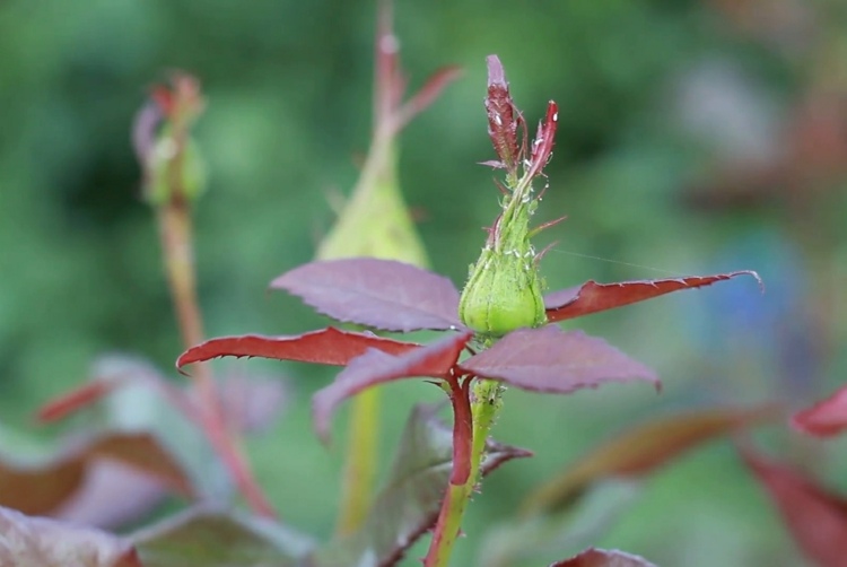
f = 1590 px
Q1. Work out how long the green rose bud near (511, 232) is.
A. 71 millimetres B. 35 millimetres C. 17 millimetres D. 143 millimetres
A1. B

